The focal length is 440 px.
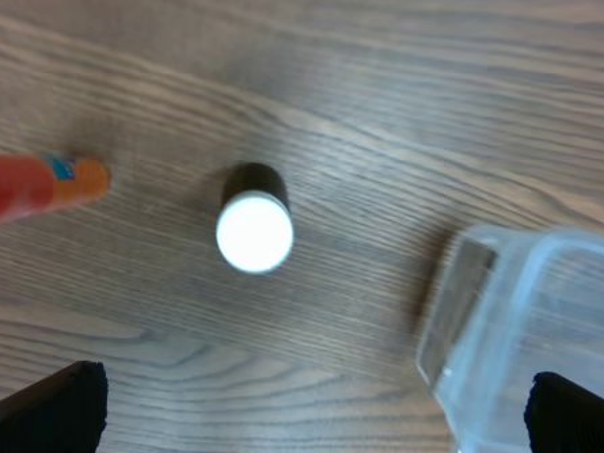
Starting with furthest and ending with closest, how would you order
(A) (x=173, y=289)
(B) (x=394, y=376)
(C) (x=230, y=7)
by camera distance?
(B) (x=394, y=376) → (A) (x=173, y=289) → (C) (x=230, y=7)

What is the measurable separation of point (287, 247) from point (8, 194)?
10.2 centimetres

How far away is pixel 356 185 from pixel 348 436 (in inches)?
6.85

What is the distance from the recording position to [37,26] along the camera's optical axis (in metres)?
0.253

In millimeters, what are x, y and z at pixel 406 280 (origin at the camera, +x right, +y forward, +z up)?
(70, 291, -36)

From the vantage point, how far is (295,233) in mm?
281

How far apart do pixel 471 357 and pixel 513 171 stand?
13.8cm

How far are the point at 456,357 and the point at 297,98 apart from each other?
173mm

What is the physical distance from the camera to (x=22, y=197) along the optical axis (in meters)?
0.170

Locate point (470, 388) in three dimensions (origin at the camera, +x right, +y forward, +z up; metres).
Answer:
(0.081, 0.208, -0.078)

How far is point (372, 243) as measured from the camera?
0.286m

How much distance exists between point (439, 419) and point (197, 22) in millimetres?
305

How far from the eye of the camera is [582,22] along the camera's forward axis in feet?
0.909

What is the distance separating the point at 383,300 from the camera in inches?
11.48

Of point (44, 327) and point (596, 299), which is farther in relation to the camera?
point (596, 299)

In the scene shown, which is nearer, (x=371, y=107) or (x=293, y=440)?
(x=371, y=107)

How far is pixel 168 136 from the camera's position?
0.267 metres

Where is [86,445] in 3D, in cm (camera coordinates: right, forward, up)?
(-4.4, 8.9, -4.4)

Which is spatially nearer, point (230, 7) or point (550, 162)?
point (230, 7)

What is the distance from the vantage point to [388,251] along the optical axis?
11.31 inches

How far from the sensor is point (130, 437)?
0.955ft

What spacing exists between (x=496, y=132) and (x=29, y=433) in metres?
0.287

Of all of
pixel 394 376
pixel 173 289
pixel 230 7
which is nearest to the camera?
pixel 230 7
